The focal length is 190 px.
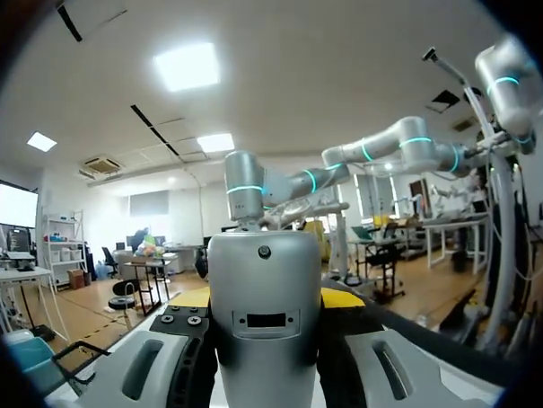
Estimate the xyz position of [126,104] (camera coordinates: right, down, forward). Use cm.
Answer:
(-179.0, -124.2, 159.1)

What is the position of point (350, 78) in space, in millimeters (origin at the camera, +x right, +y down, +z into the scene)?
(961, -1529, 1801)

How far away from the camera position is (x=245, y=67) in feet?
5.300

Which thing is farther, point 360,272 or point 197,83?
point 360,272

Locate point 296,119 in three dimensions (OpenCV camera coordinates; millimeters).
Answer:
(395, -1333, 2762)

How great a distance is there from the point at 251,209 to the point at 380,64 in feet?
7.490

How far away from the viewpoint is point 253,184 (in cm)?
50.4

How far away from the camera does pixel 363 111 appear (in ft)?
8.246

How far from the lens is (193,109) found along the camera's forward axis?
2155 millimetres

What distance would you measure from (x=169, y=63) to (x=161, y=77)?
276mm

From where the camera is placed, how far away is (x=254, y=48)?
135.5 centimetres

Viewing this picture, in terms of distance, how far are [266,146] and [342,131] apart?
4.942 ft

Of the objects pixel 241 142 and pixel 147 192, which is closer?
pixel 241 142

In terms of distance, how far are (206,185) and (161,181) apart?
49.98 inches

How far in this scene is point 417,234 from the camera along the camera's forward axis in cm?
416.4

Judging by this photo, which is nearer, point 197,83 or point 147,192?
point 197,83

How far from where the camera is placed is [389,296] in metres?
1.790

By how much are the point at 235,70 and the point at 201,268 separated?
3.955 m

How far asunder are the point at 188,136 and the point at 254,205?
2909 millimetres

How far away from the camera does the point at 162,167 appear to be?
3.721m

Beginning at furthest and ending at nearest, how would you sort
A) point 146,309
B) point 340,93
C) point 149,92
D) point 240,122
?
point 240,122 > point 340,93 > point 146,309 > point 149,92

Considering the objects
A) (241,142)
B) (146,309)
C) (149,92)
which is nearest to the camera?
(149,92)

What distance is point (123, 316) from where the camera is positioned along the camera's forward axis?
1476 millimetres
